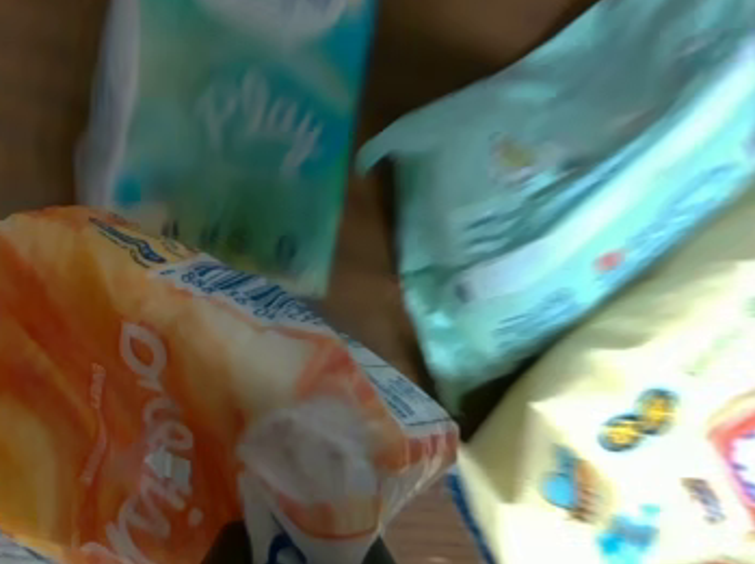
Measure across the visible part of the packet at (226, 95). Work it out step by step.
True size ≈ 5.1 cm
Edges: (98, 73), (352, 117)
Size in pixels = √((352 - 98)² + (117 - 73)²) = 258 px
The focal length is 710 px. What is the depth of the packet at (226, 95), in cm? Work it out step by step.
Depth = focal length · true size / size in pixels = 710 · 5.1 / 258 = 14.0 cm
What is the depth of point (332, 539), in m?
0.069
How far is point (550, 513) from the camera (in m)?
0.150
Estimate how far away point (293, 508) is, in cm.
7.1
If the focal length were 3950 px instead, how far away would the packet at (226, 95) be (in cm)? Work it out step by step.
Depth = focal length · true size / size in pixels = 3950 · 5.1 / 258 = 78.1 cm
